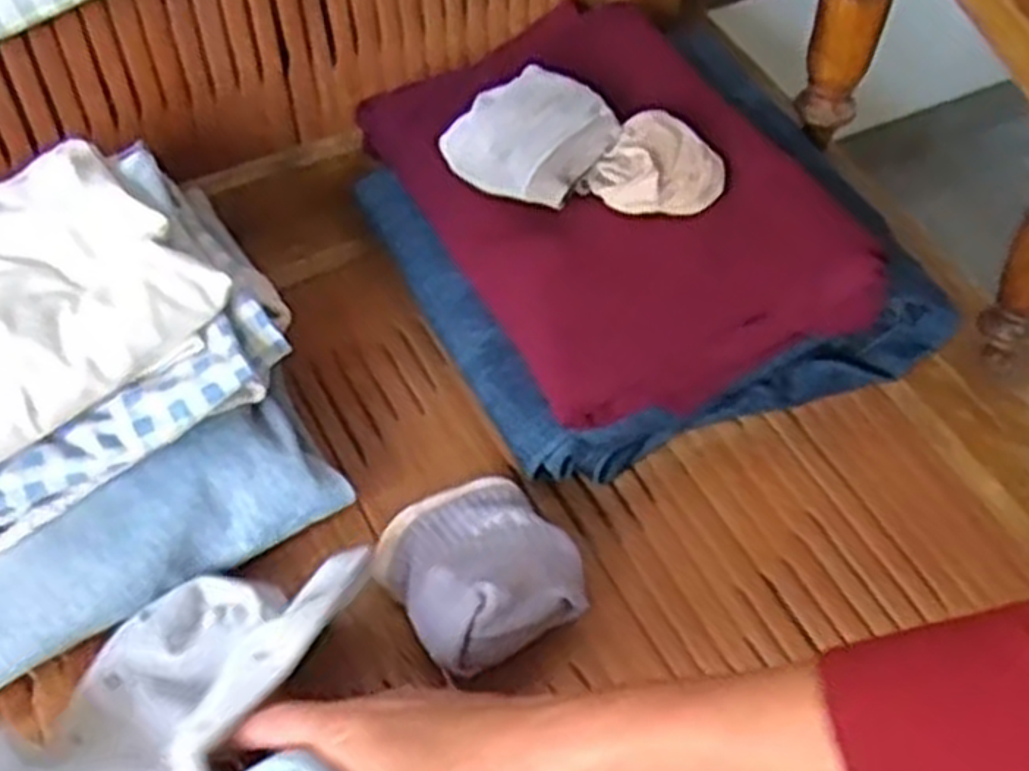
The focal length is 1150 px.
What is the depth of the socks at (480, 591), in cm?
53.2
